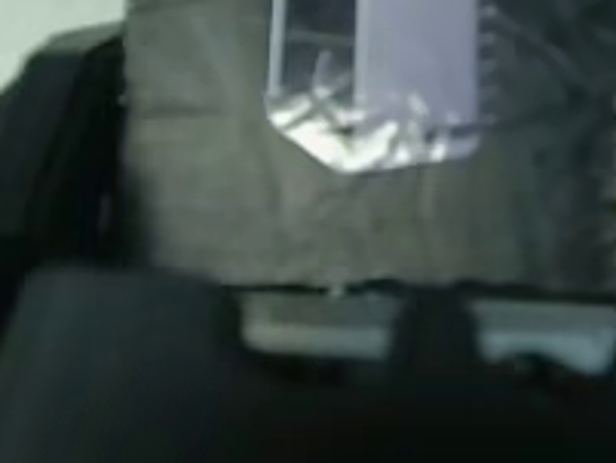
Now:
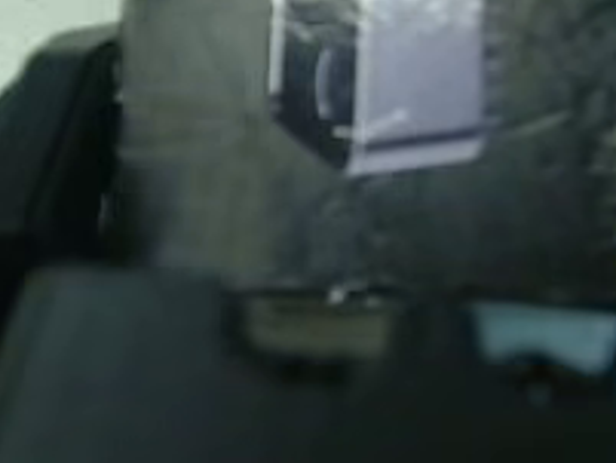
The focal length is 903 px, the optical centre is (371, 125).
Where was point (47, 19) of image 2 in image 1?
out of view
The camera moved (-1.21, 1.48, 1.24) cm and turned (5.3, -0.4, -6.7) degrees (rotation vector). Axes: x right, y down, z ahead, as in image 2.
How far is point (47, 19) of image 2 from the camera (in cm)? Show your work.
In image 1: out of view, so can't triangulate
Depth by eye ≈ 13.6 cm
